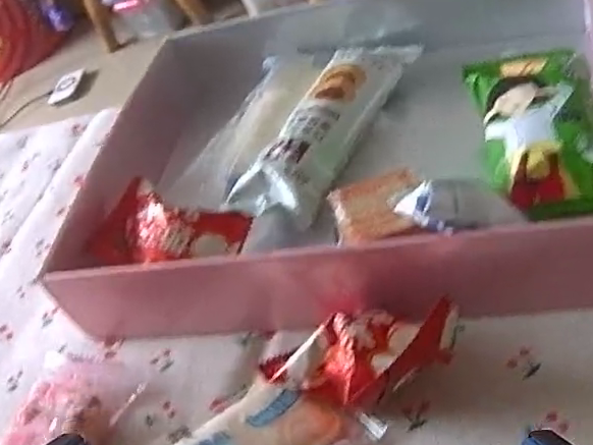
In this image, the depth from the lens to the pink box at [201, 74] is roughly 0.447 m.
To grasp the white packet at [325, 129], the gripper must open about 0.034 m.
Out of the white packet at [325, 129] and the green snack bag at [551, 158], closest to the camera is the green snack bag.
